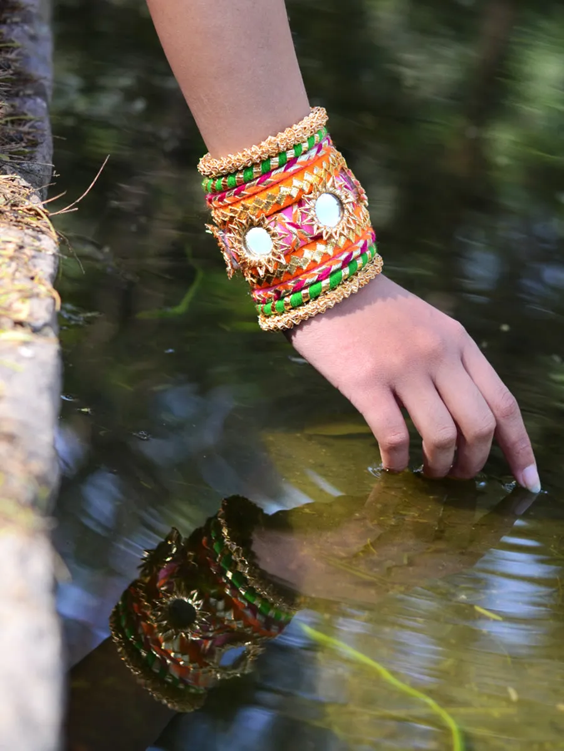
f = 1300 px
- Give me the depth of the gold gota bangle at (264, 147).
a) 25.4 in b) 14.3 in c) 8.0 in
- a) 25.4 in
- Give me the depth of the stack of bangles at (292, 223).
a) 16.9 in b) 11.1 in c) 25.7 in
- c) 25.7 in
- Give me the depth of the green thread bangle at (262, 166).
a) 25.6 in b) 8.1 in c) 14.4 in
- a) 25.6 in
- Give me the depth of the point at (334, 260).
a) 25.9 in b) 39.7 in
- a) 25.9 in
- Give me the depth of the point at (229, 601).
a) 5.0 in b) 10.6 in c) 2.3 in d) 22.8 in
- d) 22.8 in
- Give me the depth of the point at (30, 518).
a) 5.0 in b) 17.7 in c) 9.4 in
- b) 17.7 in
